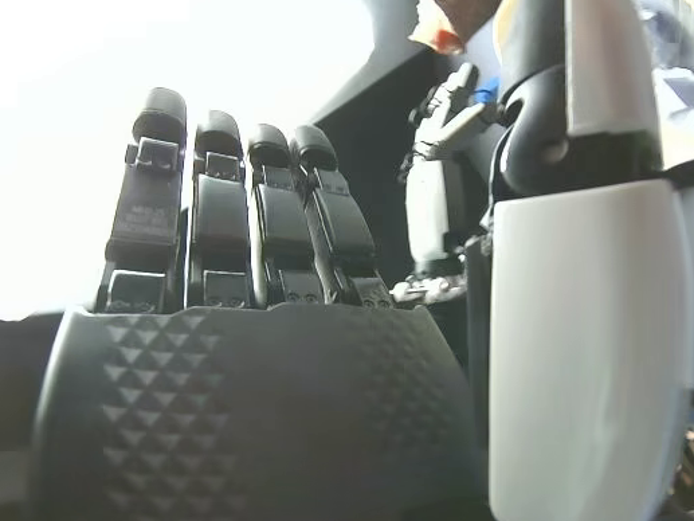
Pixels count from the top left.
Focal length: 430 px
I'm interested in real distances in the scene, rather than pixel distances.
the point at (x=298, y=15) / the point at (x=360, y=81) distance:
14.0 cm
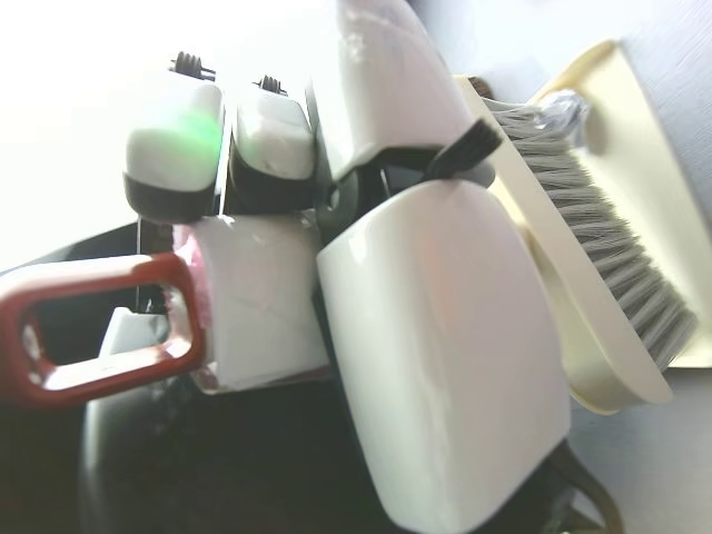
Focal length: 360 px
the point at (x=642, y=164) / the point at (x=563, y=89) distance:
6.7 cm
